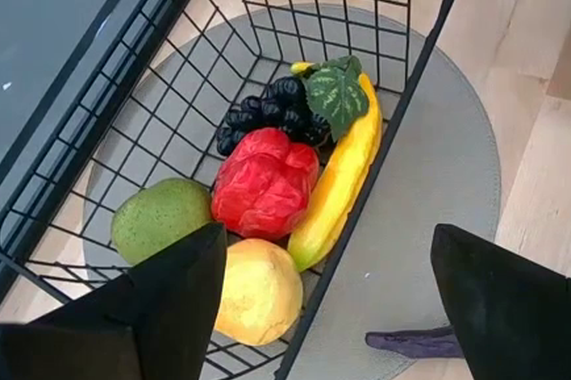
[request] In the camera image, which one lacks the other on its right side: the green fruit at <161, 218> or the banana?
[reply] the banana
[request] If the yellow fruit at <258, 292> should be pushed away from the green fruit at <161, 218>, do the fingers go on its right or left side in the camera image?
[reply] left
